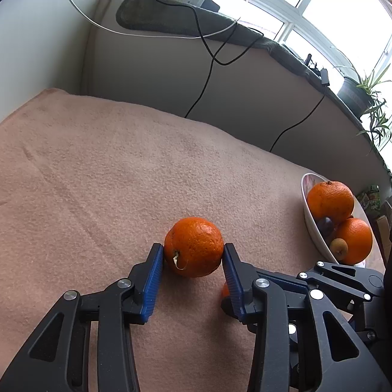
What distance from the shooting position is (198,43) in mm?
266

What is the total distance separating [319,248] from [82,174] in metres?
0.262

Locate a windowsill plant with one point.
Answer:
(369, 90)

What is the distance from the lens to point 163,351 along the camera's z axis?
0.266 ft

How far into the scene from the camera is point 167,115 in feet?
0.802

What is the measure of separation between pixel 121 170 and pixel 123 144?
3.7cm

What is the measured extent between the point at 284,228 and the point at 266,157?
0.137 m

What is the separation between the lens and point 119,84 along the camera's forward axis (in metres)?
0.322

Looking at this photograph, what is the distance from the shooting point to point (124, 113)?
0.212m

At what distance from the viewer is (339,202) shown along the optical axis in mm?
175

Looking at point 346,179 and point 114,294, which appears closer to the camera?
point 114,294

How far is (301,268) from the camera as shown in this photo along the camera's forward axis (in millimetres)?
167

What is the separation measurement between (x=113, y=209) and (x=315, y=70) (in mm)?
600

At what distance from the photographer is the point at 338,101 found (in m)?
0.345

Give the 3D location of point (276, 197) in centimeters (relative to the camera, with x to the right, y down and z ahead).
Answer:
(10.3, 0.2, 22.3)

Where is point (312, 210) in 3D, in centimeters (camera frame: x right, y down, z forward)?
(14.8, 1.8, 20.2)

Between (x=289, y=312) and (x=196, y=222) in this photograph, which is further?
(x=196, y=222)

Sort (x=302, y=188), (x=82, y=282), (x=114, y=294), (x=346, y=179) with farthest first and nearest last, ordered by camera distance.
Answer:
(x=346, y=179) → (x=302, y=188) → (x=82, y=282) → (x=114, y=294)

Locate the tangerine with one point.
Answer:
(225, 291)

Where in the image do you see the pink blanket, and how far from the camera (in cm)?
[106, 181], 14.4 cm
